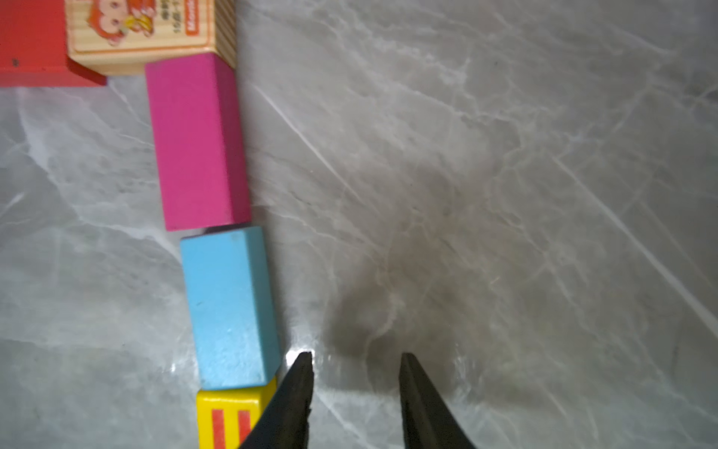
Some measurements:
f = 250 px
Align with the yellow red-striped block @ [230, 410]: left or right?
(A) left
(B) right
(A) left
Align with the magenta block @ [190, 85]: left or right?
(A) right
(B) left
(B) left
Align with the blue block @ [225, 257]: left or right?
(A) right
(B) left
(B) left
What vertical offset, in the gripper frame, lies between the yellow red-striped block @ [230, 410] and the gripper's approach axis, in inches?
0.8 in down
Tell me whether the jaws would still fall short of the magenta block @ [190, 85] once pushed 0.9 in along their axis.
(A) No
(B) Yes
(B) Yes
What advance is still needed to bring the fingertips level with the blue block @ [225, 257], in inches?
0.8 in
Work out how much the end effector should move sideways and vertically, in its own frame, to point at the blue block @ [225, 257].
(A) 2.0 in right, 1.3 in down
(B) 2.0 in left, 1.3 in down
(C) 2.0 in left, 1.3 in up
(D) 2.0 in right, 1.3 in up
(C) 2.0 in left, 1.3 in up
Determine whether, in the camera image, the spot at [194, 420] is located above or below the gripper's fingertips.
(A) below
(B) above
(A) below
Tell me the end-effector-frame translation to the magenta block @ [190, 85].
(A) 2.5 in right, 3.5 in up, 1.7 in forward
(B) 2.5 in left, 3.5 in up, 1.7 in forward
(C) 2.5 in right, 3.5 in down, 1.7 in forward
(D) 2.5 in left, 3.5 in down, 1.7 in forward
(B) 2.5 in left, 3.5 in up, 1.7 in forward
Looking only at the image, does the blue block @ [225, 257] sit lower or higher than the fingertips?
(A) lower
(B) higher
(B) higher
